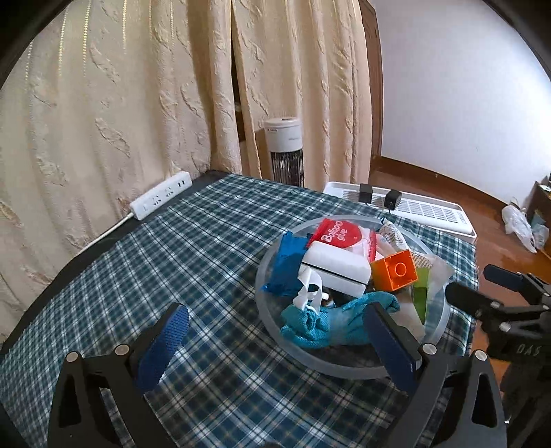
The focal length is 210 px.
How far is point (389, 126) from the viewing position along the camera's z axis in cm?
190.9

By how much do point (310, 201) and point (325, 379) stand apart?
31.2 centimetres

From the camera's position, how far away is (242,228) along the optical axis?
355mm

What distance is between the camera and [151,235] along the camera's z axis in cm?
37.7

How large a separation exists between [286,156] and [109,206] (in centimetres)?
53.7

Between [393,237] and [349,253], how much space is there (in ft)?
0.311

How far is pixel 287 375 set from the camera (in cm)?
17.2

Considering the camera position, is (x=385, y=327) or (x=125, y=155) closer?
(x=385, y=327)

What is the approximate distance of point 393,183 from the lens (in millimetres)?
2025

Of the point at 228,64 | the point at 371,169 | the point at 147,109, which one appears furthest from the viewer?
the point at 371,169

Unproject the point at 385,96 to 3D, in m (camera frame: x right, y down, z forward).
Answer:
(1.194, -1.611, 1.711)

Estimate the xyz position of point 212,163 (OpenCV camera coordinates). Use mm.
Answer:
(-193, -236, 587)

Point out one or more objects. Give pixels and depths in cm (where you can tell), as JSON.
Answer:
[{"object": "white appliance", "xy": [413, 210], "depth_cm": 56.2}, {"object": "teal cloth", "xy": [327, 322], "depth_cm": 15.9}, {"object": "white power strip", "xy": [160, 198], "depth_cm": 47.1}, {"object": "orange brick", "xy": [394, 271], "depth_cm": 17.0}, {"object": "tower fan", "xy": [286, 152], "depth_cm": 61.4}, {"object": "clear plastic bowl", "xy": [272, 331]}]

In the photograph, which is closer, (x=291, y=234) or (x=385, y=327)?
(x=385, y=327)

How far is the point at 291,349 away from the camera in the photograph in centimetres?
16.3

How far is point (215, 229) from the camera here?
36.6 cm

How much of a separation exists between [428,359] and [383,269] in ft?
0.412

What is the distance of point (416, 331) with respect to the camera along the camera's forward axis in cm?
15.3
